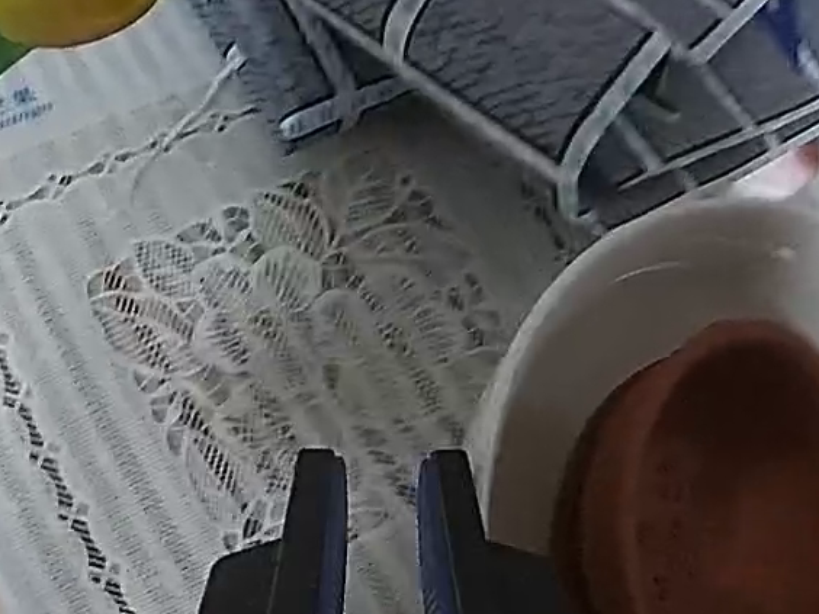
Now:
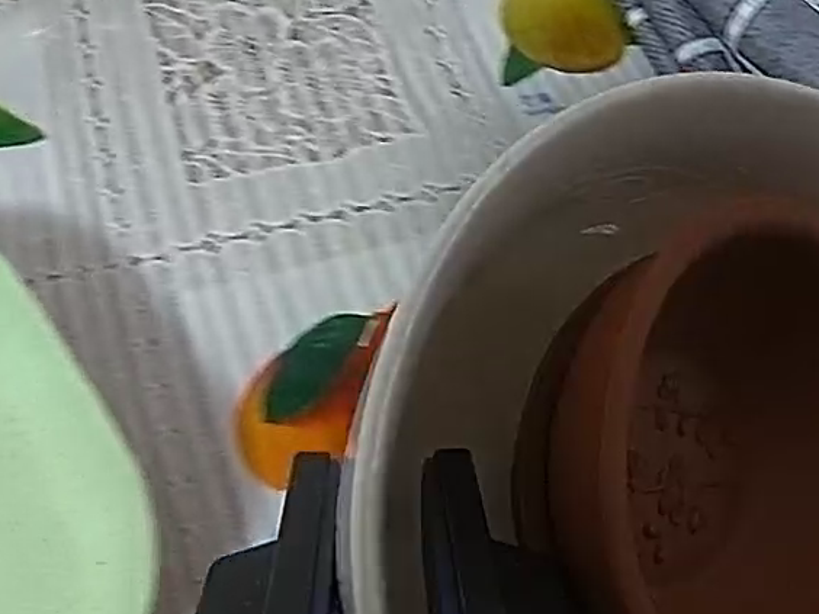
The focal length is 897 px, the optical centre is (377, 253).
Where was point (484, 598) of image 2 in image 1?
on the gripper
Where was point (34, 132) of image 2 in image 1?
out of view
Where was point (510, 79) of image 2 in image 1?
out of view
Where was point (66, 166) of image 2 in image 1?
out of view
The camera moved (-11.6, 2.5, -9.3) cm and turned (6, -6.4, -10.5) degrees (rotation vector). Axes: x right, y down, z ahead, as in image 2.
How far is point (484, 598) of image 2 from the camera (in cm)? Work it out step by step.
In image 1: it moves with the camera, so can't triangulate
Depth: about 8.4 cm
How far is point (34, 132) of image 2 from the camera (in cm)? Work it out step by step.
In image 1: out of view, so can't triangulate
Depth: about 27.0 cm
